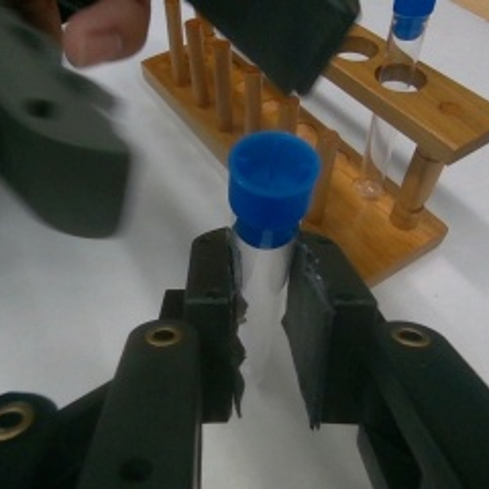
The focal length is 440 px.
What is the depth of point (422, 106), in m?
0.18
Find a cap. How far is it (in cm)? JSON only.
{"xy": [274, 188], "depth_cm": 6.7}
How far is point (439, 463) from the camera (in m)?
0.04
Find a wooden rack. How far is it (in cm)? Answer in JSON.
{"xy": [390, 102], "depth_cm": 18.6}
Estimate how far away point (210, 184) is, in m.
0.28
